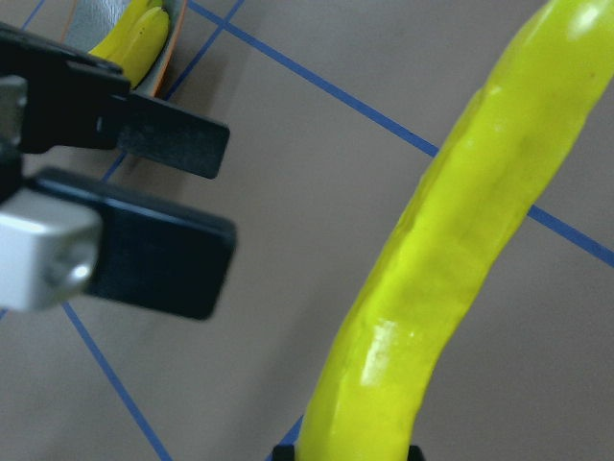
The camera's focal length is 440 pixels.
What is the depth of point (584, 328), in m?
0.331
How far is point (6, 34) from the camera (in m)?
0.130
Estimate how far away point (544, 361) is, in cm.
33.6
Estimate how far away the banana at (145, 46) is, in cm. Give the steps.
Physical size ≈ 4.2 cm
Endpoints: (128, 33), (157, 56)
Apparent size = √((157 − 128)² + (56 − 33)²) = 37 px
Depth = focal length × physical size / apparent size = 440 × 4.2 / 37 = 49.9 cm
